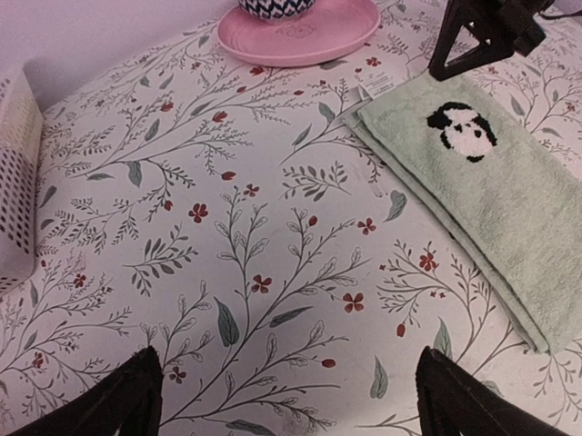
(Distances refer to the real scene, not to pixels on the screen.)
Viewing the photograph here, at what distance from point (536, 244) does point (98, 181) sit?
1.270 ft

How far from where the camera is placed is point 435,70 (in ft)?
0.791

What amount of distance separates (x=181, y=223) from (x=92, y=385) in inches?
6.01

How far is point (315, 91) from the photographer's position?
0.284m

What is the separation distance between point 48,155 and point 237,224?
0.991 ft

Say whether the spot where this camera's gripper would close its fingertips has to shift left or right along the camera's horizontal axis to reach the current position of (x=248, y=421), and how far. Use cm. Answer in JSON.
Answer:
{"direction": "left", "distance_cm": 2.5}

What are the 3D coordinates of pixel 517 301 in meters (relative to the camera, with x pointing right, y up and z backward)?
(0.149, -0.057, -0.158)

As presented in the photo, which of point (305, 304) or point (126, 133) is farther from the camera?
point (126, 133)

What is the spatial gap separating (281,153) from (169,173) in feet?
0.335

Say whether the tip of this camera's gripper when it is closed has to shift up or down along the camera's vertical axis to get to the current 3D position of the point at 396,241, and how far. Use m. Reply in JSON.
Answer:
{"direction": "up", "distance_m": 0.033}

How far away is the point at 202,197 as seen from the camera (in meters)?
0.245

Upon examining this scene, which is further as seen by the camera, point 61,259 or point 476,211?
point 61,259

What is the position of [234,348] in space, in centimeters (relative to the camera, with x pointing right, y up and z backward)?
(-3.5, -8.8, -18.7)

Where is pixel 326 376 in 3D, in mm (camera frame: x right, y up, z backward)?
(24, -100, -171)

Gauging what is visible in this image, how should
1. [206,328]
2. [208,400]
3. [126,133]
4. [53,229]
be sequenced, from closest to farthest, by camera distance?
[208,400] → [206,328] → [53,229] → [126,133]

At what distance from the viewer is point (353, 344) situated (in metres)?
0.178

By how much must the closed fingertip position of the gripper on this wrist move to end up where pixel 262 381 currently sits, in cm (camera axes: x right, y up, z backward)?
(-1.6, -5.4, -8.1)

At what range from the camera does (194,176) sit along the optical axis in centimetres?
25.7

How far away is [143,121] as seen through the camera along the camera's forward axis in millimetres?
306

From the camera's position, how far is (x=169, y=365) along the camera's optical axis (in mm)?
186

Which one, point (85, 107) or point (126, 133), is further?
point (85, 107)

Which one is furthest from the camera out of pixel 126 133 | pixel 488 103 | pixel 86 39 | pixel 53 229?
pixel 86 39

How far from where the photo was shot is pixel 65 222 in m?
0.260

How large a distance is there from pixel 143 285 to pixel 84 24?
395 mm

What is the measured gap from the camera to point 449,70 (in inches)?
9.28

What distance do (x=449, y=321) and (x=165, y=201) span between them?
23.6cm

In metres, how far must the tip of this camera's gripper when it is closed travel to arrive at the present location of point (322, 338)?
0.095
